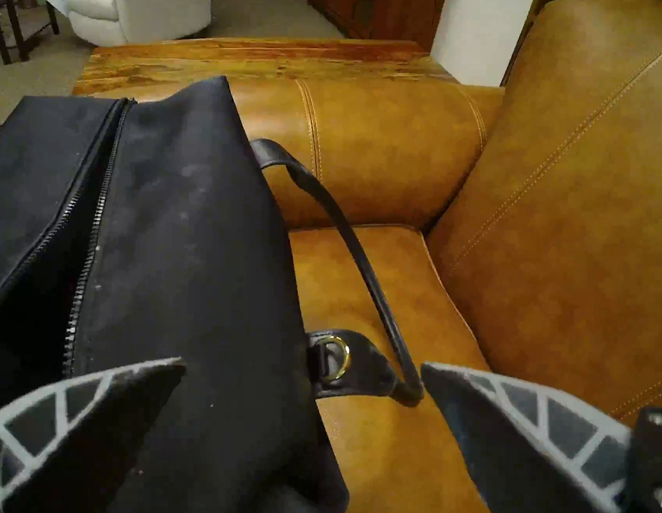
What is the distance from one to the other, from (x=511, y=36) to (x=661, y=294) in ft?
6.12

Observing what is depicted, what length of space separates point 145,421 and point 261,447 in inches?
2.87

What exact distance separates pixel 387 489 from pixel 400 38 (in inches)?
103.63

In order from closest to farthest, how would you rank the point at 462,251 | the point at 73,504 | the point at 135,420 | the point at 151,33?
the point at 73,504 < the point at 135,420 < the point at 462,251 < the point at 151,33

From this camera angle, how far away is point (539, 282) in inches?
18.07

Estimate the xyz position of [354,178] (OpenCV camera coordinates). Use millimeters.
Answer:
(37, -117, 570)

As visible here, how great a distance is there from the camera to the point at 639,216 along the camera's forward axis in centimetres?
37.4

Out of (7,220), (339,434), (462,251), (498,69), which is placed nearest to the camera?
(7,220)

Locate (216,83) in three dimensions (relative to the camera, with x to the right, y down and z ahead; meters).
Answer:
(-0.094, -0.145, 0.303)

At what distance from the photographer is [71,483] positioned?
2.44 inches

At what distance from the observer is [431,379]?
0.10 meters

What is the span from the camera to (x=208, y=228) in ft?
0.68

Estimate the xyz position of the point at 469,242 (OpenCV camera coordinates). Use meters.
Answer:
(0.205, -0.021, 0.566)

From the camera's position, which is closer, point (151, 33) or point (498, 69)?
point (498, 69)

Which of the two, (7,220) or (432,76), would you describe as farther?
(432,76)

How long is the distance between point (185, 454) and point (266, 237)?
0.12m

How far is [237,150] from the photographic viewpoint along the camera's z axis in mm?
251

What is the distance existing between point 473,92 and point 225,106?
1.771 ft

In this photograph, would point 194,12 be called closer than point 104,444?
No

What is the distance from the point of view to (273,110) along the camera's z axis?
541mm

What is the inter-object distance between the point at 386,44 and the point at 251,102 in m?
1.06

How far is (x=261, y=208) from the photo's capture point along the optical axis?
22.7cm

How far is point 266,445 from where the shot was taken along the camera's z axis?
15.0 cm
